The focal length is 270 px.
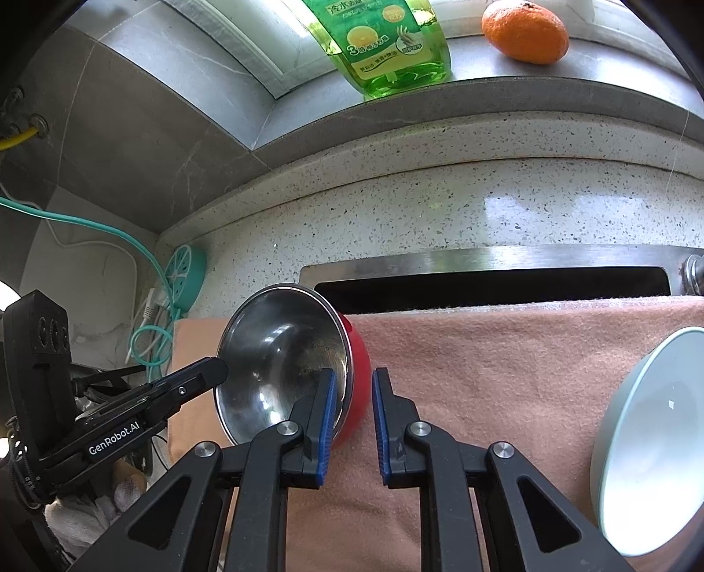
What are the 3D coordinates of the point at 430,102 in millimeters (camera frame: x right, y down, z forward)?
(64, -170, 173)

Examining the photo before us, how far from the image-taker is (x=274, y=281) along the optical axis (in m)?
0.295

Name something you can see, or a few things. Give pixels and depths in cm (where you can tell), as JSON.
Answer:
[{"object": "pale blue bowl", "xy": [650, 440]}, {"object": "steel sink", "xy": [484, 268], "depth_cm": 18.9}, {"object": "orange towel", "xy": [484, 374], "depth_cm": 14.3}, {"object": "teal power strip", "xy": [185, 281], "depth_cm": 35.3}, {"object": "green detergent bottle", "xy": [383, 44]}]

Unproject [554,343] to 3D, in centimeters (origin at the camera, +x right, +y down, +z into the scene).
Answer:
(11.7, 2.2, 12.7)

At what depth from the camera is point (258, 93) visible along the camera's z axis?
0.246 metres

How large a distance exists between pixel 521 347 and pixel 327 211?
235 mm

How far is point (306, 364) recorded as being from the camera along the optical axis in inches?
6.80

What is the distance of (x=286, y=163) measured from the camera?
270mm

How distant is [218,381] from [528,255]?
24.2 centimetres

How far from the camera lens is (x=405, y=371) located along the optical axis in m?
0.168

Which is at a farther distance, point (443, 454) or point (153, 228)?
point (153, 228)

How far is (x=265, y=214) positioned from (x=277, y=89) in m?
0.177

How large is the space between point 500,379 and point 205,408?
279 millimetres

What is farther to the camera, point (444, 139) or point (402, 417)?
point (444, 139)

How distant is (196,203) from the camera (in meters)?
0.349

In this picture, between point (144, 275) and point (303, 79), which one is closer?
point (303, 79)

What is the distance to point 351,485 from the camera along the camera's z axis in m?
0.158

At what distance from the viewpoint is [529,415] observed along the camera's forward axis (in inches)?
4.84
